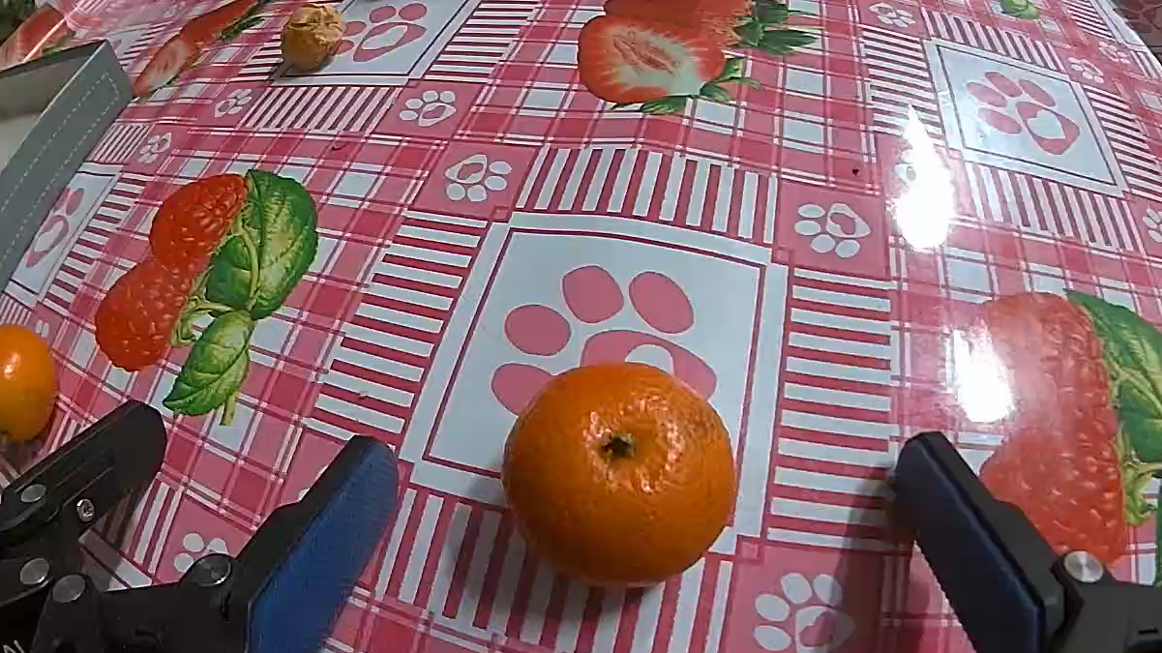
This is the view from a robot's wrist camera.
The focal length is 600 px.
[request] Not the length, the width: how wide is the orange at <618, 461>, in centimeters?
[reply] around 3.6 centimeters
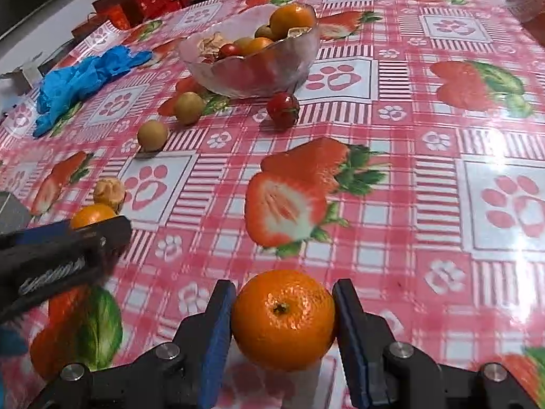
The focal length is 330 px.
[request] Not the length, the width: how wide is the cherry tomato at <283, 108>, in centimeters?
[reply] around 2.3 centimeters
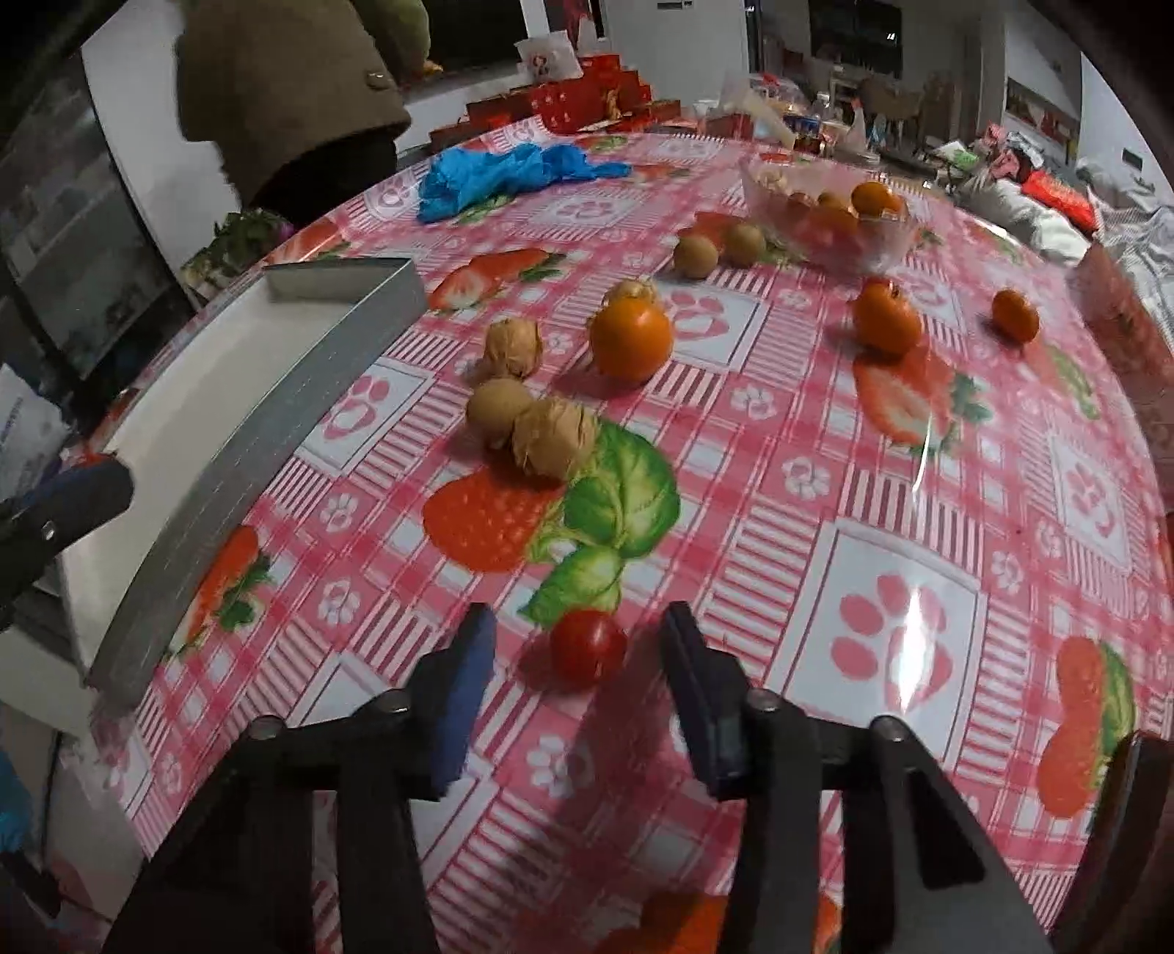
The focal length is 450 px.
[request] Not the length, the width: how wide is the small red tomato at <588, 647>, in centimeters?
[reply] around 2.1 centimeters
